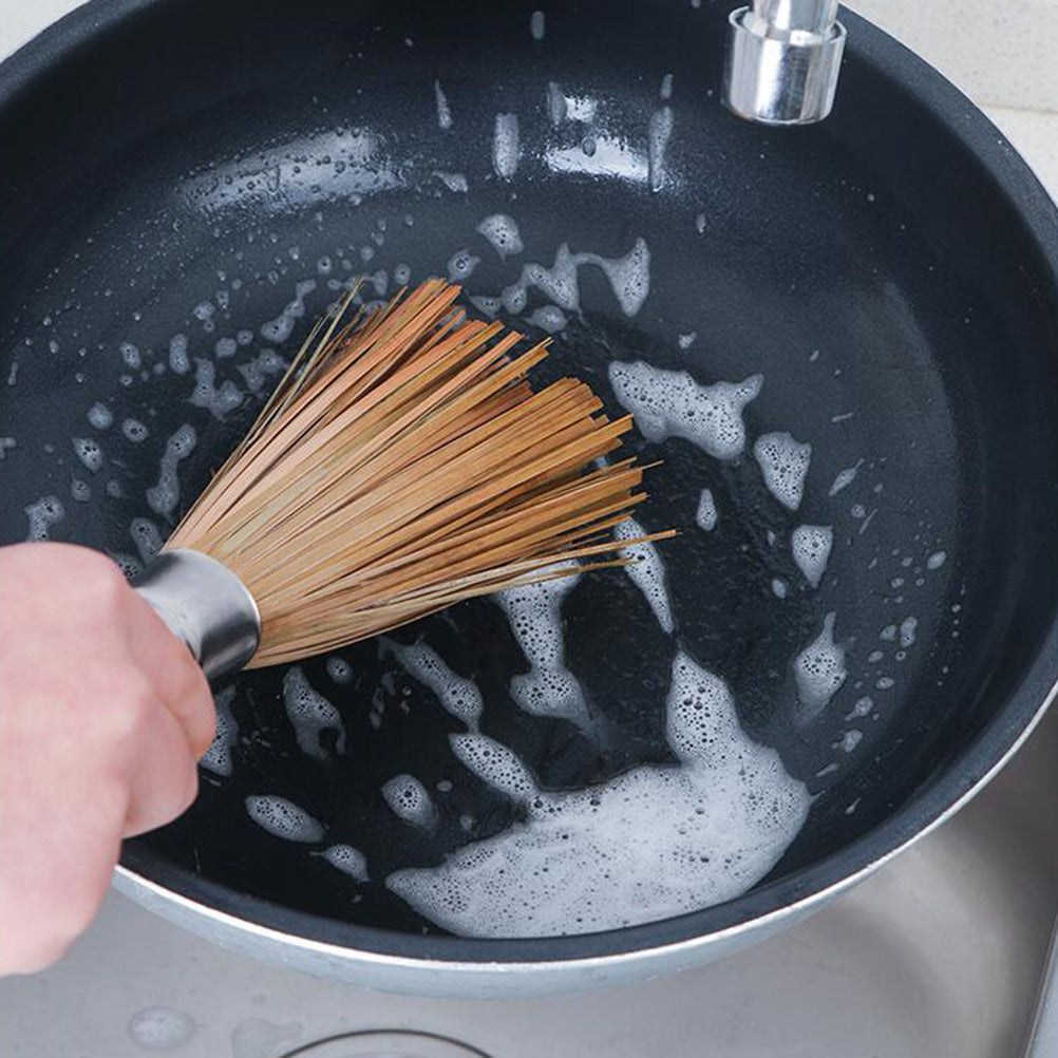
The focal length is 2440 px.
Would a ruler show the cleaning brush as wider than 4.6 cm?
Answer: yes
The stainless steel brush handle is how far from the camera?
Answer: approx. 58.9 cm
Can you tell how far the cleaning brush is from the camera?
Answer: approx. 63.4 cm
